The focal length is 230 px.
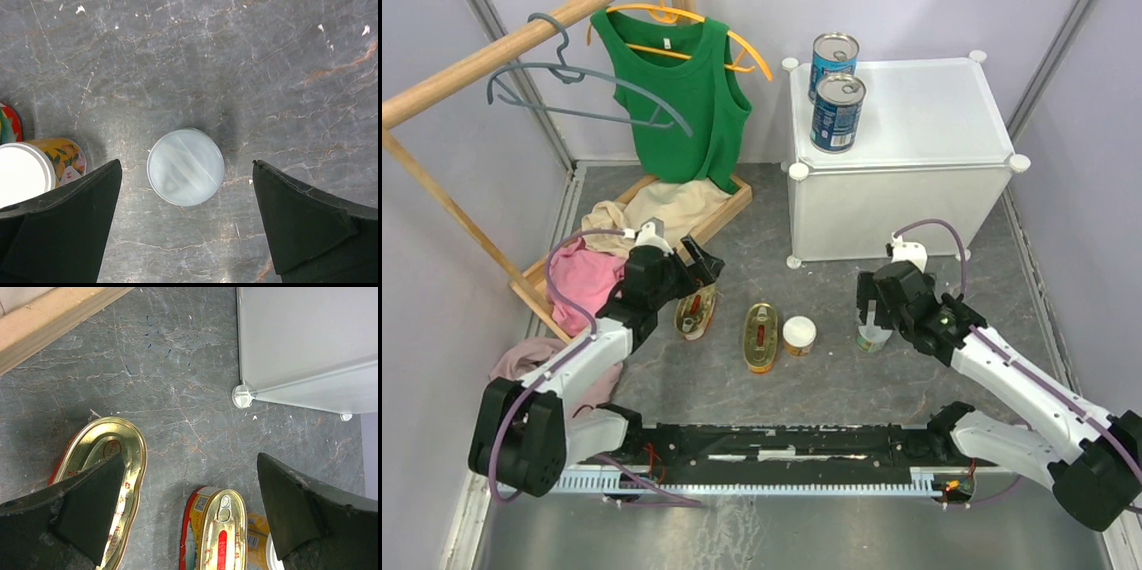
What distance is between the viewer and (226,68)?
258mm

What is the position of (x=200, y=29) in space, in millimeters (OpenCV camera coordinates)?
(13, -126, 255)

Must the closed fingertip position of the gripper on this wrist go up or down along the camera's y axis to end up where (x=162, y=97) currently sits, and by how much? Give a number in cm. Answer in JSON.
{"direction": "up", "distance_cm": 6.7}

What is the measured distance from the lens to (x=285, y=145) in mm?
263

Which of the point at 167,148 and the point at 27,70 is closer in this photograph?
the point at 167,148

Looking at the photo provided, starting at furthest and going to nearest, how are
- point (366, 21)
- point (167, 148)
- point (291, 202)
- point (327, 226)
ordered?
point (366, 21)
point (167, 148)
point (291, 202)
point (327, 226)

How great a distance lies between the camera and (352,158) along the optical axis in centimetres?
26.1

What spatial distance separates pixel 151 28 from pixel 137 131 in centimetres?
11.8

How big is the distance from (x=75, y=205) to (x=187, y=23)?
0.23 metres

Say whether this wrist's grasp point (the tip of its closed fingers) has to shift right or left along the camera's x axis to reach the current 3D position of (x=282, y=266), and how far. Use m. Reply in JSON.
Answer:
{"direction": "right", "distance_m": 0.045}

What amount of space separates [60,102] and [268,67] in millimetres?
245

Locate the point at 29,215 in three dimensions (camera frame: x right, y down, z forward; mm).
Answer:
(-47, 22, 67)

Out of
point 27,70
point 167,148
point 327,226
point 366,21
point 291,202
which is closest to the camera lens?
point 327,226

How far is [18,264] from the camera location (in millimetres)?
63

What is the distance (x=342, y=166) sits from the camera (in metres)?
0.26

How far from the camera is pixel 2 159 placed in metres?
0.20

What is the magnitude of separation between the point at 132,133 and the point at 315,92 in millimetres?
214

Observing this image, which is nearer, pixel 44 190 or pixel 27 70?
pixel 44 190

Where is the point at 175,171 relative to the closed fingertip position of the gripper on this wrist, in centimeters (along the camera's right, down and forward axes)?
(-1.0, 0.9, 5.1)

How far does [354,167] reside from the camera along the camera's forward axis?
0.859 ft

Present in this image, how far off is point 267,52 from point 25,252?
26.6 centimetres

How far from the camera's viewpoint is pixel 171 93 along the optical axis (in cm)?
26.4

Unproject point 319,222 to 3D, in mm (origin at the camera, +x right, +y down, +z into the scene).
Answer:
(43, 27, 76)

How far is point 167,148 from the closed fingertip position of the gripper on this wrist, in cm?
5.3

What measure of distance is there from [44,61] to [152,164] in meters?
0.19

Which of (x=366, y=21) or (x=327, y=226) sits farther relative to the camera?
(x=366, y=21)

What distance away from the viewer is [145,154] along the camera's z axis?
273 millimetres
